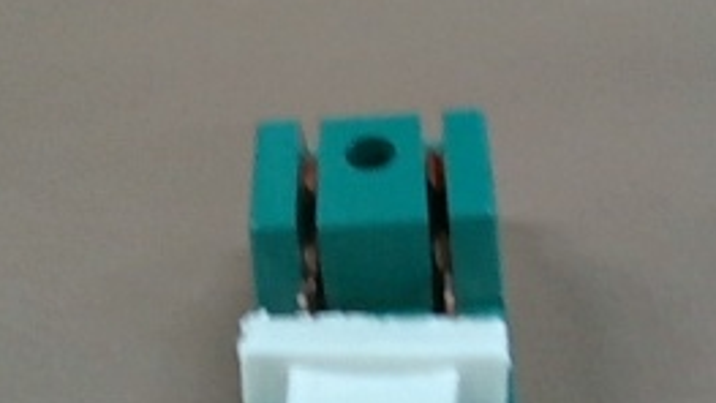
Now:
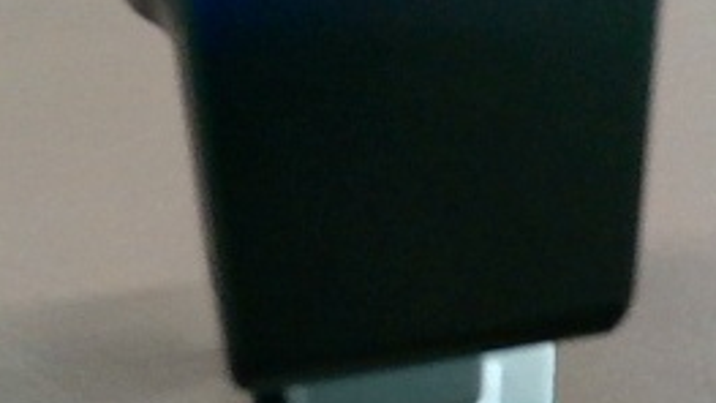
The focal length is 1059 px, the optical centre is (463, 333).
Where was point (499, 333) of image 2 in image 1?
moved
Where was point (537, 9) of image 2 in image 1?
moved
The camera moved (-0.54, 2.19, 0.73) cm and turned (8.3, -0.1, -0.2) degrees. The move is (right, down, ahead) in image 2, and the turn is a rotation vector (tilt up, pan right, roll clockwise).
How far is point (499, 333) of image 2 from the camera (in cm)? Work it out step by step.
Same point in image 1: it moved, so can't triangulate
Depth by eye ~ 9.0 cm
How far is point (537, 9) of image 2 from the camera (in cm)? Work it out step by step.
Same point in image 1: it moved, so can't triangulate
Depth by eye ~ 7.6 cm
